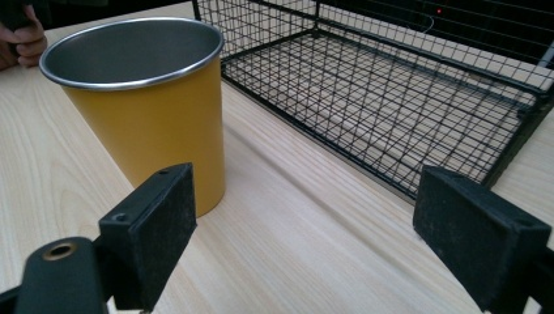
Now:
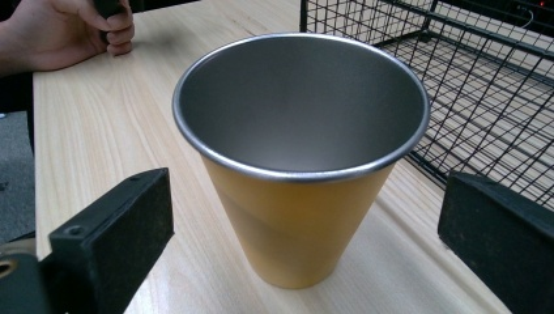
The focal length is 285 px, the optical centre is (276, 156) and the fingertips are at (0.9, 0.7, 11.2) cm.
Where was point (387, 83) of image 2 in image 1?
[209, 42]
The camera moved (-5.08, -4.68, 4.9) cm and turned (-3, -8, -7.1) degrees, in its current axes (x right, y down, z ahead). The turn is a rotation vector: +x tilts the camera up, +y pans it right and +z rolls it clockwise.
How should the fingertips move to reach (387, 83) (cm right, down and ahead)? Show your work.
In image 1: (209, 42)
Lens distortion: small
With the camera's turn undone = (209, 42) rotated by (3, 8, 7.1) degrees = (264, 22)
Disparity in x = 264 − 387 = -123 px
Pixels from centre = 264 − 276 = -12 px
Depth = (focal length × move right − pixels from centre × move ahead) ÷ disparity = (285 × (-5.08) − (-12) × 4.9) ÷ (-123) = (-1447.8 − (-58.8)) ÷ (-123) = -1389 ÷ (-123) = 11.3 cm
Right of the camera = (x − centre x) × depth ÷ focal length = (387 − 276) × 11.3 ÷ 285 = 4.4 cm
Down from the camera = (y − centre y) × depth ÷ focal length = (83 − 156) × 11.3 ÷ 285 = -2.9 cm
From the fingertips = (right, down, depth) − fingertips = (4.4, -2.9, 11.3) − (0.9, 0.7, 11.2) = (3.5, -3.6, 0.1) cm
Between the fingers? no
